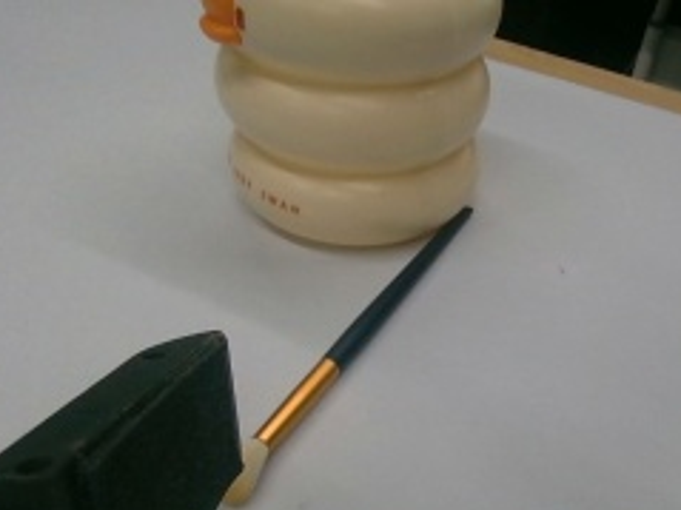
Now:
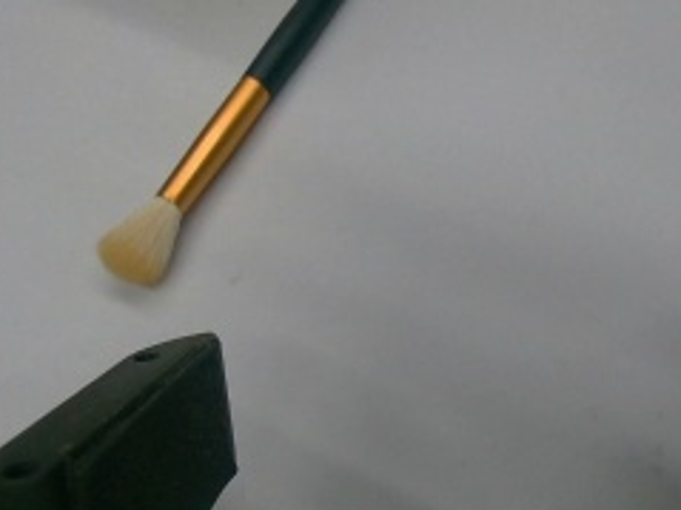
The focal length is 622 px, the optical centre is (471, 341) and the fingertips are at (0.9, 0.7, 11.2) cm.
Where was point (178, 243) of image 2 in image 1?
[263, 474]
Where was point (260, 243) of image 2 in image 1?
[325, 479]
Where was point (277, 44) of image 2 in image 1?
[351, 334]
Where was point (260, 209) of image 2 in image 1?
[327, 453]
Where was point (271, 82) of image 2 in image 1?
[342, 361]
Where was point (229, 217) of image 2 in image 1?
[302, 459]
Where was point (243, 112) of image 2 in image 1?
[321, 382]
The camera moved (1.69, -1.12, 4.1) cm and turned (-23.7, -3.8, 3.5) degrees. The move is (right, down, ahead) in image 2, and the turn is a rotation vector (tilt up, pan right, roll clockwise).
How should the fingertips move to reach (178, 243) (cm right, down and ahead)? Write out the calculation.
In image 1: (263, 474)
Lens distortion: small
Corrected for the turn = (263, 474) rotated by (23.7, 3.8, -3.5) degrees = (310, 224)
Parallax in x = 310 − 178 = 132 px
Pixels from centre = 310 − 471 = -161 px
Depth = (focal length × move right − pixels from centre × move ahead) ÷ parallax = (622 × 1.69 − (-161) × 4.1) ÷ 132 = (1051.18 − (-660.1)) ÷ 132 = 1711.28 ÷ 132 = 13.0 cm
Right of the camera = (x − centre x) × depth ÷ focal length = (178 − 471) × 13.0 ÷ 622 = -6.1 cm
Down from the camera = (y − centre y) × depth ÷ focal length = (243 − 341) × 13.0 ÷ 622 = -2.0 cm
Offset = (right, down, depth) − fingertips = (-6.1, -2.0, 13.0) − (0.9, 0.7, 11.2) = (-7.0, -2.7, 1.8) cm
Would closing now pinch that exact spot? no
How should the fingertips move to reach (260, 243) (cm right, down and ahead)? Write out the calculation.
In image 1: (325, 479)
Lens distortion: small
Corrected for the turn = (325, 479) rotated by (23.7, 3.8, -3.5) degrees = (370, 225)
Parallax in x = 370 − 260 = 110 px
Pixels from centre = 370 − 471 = -101 px
Depth = (focal length × move right − pixels from centre × move ahead) ÷ parallax = (622 × 1.69 − (-101) × 4.1) ÷ 110 = (1051.18 − (-414.1)) ÷ 110 = 1465.28 ÷ 110 = 13.3 cm
Right of the camera = (x − centre x) × depth ÷ focal length = (260 − 471) × 13.3 ÷ 622 = -4.5 cm
Down from the camera = (y − centre y) × depth ÷ focal length = (243 − 341) × 13.3 ÷ 622 = -2.1 cm
Offset = (right, down, depth) − fingertips = (-4.5, -2.1, 13.3) − (0.9, 0.7, 11.2) = (-5.4, -2.8, 2.1) cm
Would closing now pinch that exact spot? no
